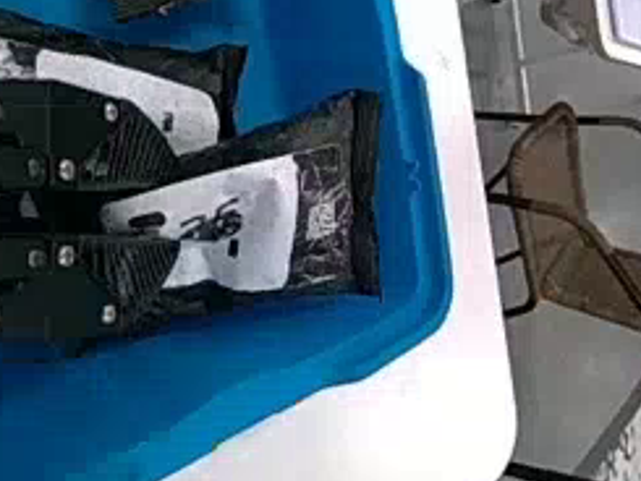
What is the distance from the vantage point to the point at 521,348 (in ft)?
7.192

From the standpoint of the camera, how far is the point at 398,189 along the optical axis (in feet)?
0.841

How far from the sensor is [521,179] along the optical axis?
1.210 m

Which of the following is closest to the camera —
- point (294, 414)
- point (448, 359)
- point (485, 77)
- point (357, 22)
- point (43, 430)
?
point (43, 430)

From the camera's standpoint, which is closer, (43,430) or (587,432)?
(43,430)

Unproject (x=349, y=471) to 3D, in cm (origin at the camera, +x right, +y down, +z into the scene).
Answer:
(1.7, 13.2, 33.1)

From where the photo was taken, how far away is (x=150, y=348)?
21.7 cm

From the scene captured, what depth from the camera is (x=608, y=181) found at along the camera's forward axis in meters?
3.105

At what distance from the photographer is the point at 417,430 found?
1.233 ft

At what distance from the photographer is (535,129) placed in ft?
4.079

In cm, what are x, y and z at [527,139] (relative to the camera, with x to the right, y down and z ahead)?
(45.7, -22.3, 121.9)

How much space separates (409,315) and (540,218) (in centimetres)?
121.7

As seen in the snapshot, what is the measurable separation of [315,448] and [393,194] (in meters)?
0.149

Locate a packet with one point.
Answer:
(330, 213)

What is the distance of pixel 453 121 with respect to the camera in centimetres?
41.7

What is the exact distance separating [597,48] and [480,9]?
1.255 m

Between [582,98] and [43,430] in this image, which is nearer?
[43,430]

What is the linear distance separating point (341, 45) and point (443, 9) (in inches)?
7.51
